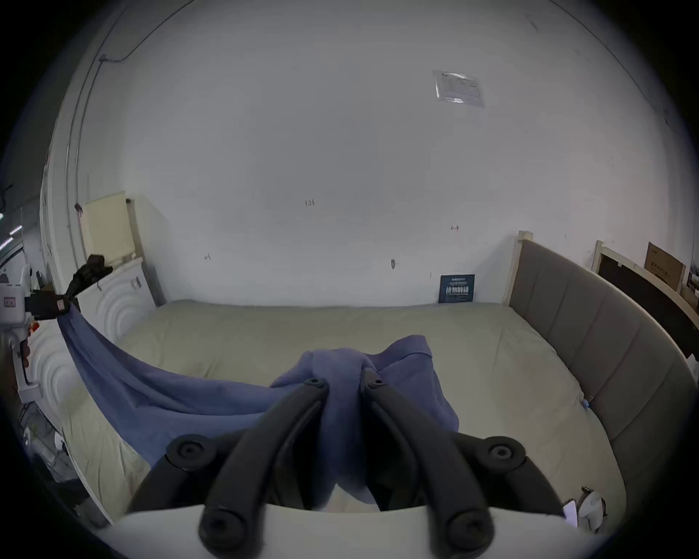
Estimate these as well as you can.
the spot at (315, 232) camera distance: 86.0 centimeters.
distance the spot at (306, 175) to the spot at (415, 321): 73.4 centimeters.
shallower of the spot at (404, 263) and the spot at (364, 145): The spot at (364, 145).
distance the spot at (238, 221) to the spot at (404, 263): 79.1 centimeters.
measured depth of the spot at (415, 321): 77.8 centimeters.
